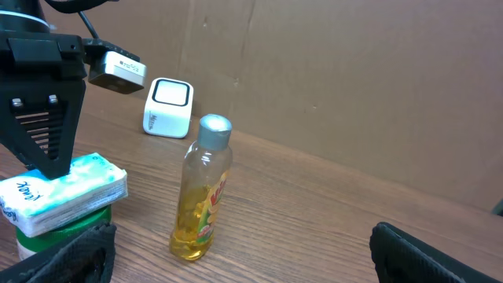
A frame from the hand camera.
1. How far ahead of your fingertips is the yellow bottle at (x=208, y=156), counting only the way the gripper faces?
14.0 cm
2. How far to the left or right of where the gripper is pointing is the yellow bottle?
3.9 cm to the left
